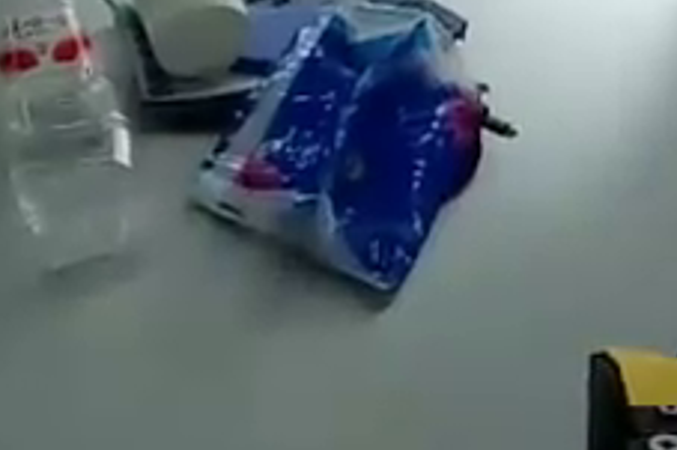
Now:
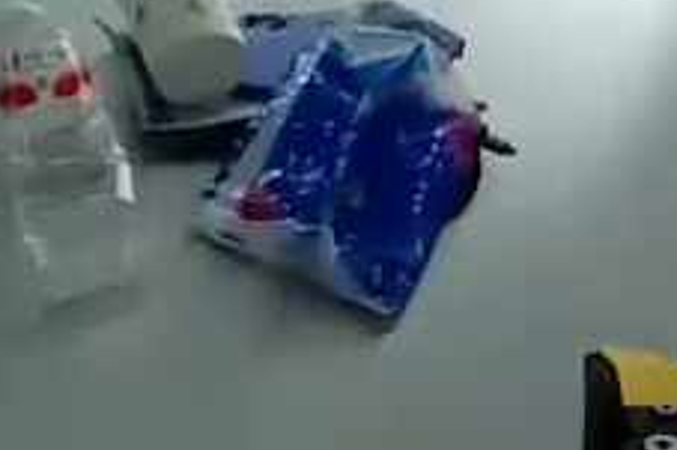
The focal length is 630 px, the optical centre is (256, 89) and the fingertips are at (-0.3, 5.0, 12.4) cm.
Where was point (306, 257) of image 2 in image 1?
[304, 230]
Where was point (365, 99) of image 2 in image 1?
[366, 74]
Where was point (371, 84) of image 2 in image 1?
[372, 60]
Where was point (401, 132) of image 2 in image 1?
[402, 109]
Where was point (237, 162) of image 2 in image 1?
[236, 133]
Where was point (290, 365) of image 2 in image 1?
[287, 339]
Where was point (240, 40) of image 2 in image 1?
[242, 12]
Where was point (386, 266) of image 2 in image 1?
[384, 241]
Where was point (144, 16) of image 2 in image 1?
out of view
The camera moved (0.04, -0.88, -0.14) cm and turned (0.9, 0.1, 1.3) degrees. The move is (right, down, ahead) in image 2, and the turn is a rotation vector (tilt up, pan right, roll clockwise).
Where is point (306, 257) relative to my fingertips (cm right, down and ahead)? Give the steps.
Same point in image 1: (304, 230)
Lens distortion: too large to triangulate
Depth ~ 26.0 cm
Right of the camera ~ 2.1 cm
Down from the camera ~ 7.2 cm
From the fingertips = (right, down, depth) - fingertips = (2.1, 7.2, 26.0) - (-0.3, 5.0, 12.4) = (2.4, 2.2, 13.6) cm
Is that point where the fingertips would close? no
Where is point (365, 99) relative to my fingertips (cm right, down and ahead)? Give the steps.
Same point in image 1: (366, 74)
Lens distortion: small
With the camera's turn undone = (366, 74) rotated by (-0.9, -0.1, -1.3) degrees = (365, 81)
Parallax in y = 81 - 99 = -18 px
Pixels from centre = 81 - 89 = -8 px
Depth = (focal length * move down - pixels from centre * move ahead) / parallax = (630 * (-0.88) - (-8) * (-0.14)) / (-18) = (-554.4 - 1.12) / (-18) = -555.52 / (-18) = 30.9 cm
Right of the camera = (x - centre x) * depth / focal length = (365 - 256) * 30.9 / 630 = 5.3 cm
Down from the camera = (y - centre y) * depth / focal length = (99 - 89) * 30.9 / 630 = 0.5 cm
From the fingertips = (right, down, depth) - fingertips = (5.3, 0.5, 30.9) - (-0.3, 5.0, 12.4) = (5.6, -4.5, 18.5) cm
Is that point where the fingertips would close? no
